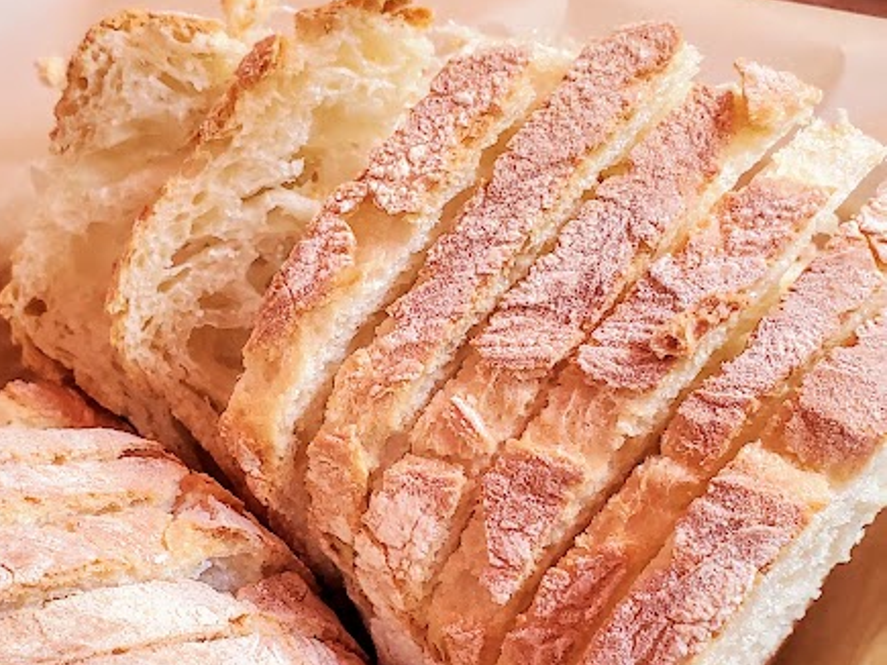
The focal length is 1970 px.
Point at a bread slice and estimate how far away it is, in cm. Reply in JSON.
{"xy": [559, 321], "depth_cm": 33.5}
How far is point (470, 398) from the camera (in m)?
0.336
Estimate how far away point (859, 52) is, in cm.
41.3
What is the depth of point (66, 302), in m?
0.407
